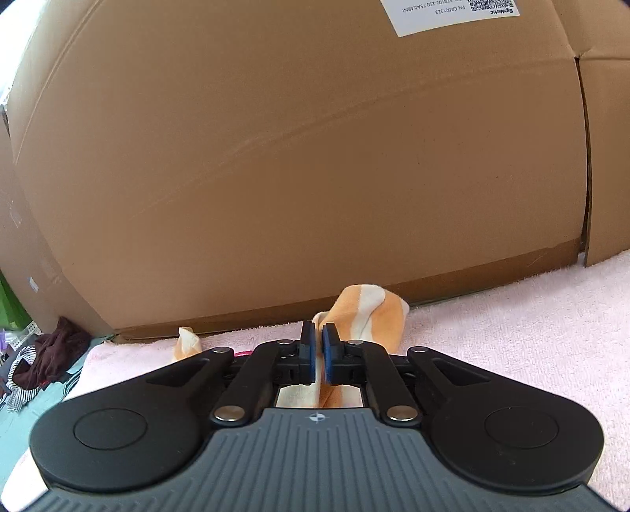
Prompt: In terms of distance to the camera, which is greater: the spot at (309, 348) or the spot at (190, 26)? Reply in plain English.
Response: Of the spot at (309, 348) and the spot at (190, 26), the one sitting further away is the spot at (190, 26).

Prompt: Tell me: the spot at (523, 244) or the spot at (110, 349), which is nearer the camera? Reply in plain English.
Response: Checking the spot at (523, 244) against the spot at (110, 349), the one with less depth is the spot at (523, 244).

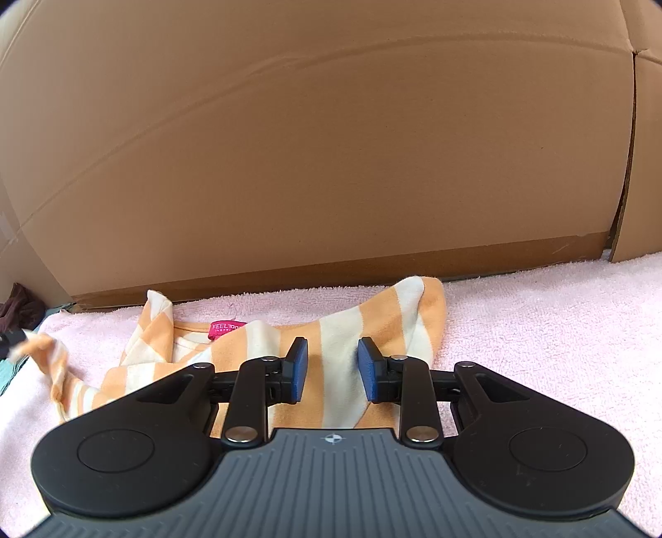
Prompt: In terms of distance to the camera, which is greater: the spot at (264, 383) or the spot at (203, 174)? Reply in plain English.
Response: Of the spot at (264, 383) and the spot at (203, 174), the one sitting further away is the spot at (203, 174).

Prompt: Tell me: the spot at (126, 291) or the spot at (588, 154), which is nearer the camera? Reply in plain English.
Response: Checking the spot at (126, 291) against the spot at (588, 154), the one with less depth is the spot at (588, 154).

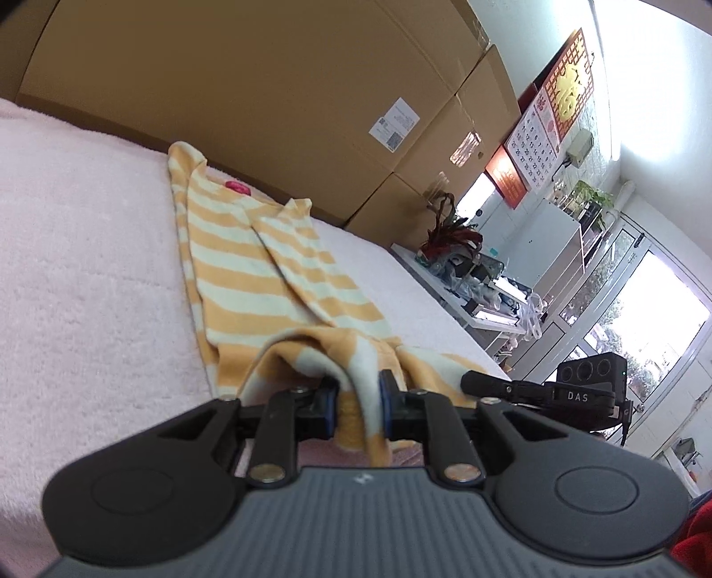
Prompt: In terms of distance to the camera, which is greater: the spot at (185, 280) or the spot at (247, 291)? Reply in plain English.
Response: Of the spot at (185, 280) and the spot at (247, 291), the one sitting further away is the spot at (247, 291).

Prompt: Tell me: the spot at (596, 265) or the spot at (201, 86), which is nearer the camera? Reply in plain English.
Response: Checking the spot at (596, 265) against the spot at (201, 86), the one with less depth is the spot at (201, 86).

